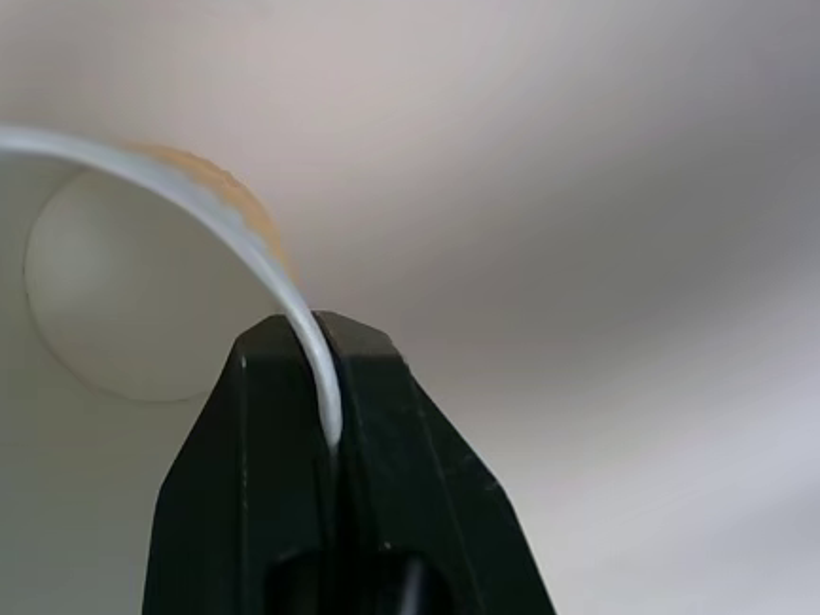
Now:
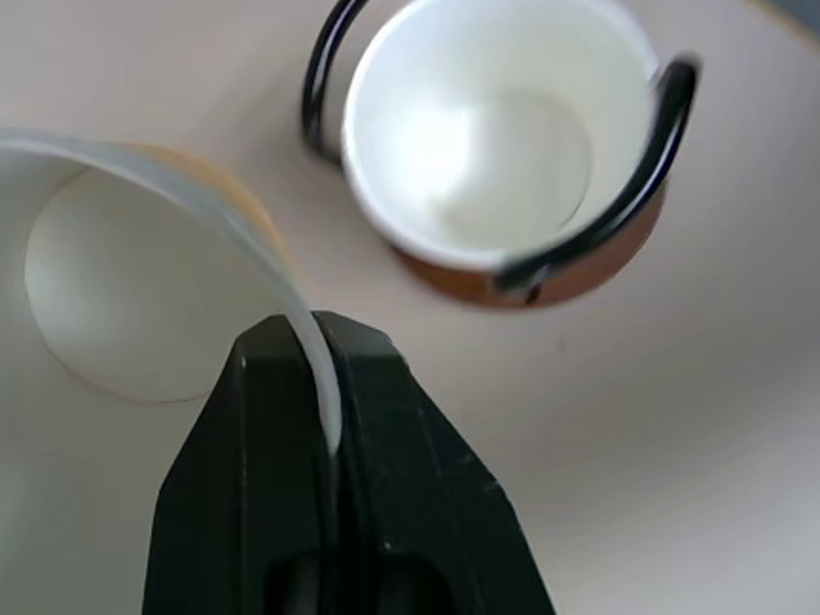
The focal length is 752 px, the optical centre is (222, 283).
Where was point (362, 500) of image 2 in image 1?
on the gripper
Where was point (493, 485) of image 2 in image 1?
on the gripper
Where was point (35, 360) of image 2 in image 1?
moved
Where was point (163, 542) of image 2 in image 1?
on the gripper
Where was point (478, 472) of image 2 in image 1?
on the gripper
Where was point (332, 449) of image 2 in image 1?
on the gripper
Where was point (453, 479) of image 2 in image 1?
on the gripper
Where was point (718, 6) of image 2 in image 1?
out of view
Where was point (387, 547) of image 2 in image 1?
on the gripper
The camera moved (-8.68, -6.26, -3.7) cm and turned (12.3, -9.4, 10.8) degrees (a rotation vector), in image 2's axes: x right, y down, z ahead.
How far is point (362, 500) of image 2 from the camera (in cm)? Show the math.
Match in image 1: it moves with the camera, so can't triangulate
Estimated depth ≈ 6.2 cm
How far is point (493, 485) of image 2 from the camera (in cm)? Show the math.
Match in image 1: it moves with the camera, so can't triangulate
Estimated depth ≈ 6.4 cm
